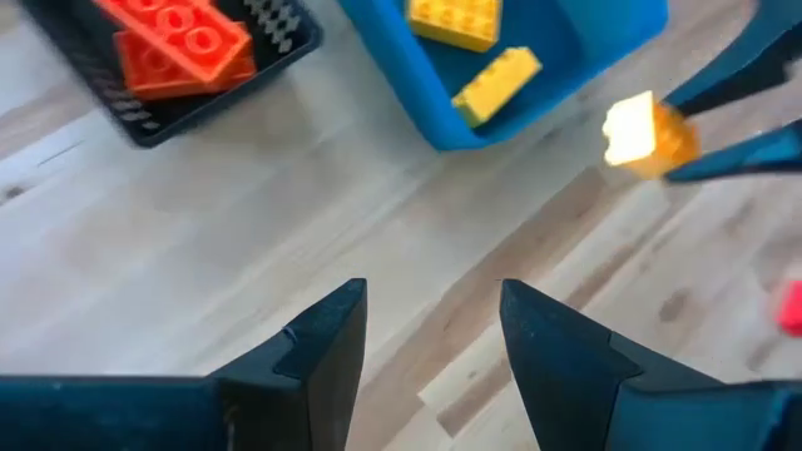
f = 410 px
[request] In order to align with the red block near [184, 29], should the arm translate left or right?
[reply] The answer is left.
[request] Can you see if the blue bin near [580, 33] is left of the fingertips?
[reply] no
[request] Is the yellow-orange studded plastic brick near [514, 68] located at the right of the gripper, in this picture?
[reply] yes
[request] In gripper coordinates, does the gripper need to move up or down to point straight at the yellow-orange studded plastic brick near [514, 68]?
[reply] The gripper should go up.
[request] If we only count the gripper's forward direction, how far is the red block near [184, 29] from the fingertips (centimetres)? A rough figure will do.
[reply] 13 centimetres from the fingertips.
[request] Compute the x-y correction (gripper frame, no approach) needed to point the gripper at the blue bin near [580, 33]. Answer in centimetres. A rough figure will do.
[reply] The alignment correction needed for the blue bin near [580, 33] in the gripper's frame is 13 centimetres to the right and 9 centimetres up.
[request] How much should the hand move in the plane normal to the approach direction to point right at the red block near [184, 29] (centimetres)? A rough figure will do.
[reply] Go 12 centimetres to the left and 8 centimetres up.
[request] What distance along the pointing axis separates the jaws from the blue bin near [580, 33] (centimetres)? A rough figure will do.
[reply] 27 centimetres in the pointing direction.
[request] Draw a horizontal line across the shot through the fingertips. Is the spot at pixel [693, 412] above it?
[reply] No.
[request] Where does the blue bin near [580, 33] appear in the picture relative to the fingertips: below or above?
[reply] The blue bin near [580, 33] appears above the fingertips in the picture.
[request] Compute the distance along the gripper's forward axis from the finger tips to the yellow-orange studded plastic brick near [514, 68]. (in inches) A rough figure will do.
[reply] 8 inches along the approach axis.
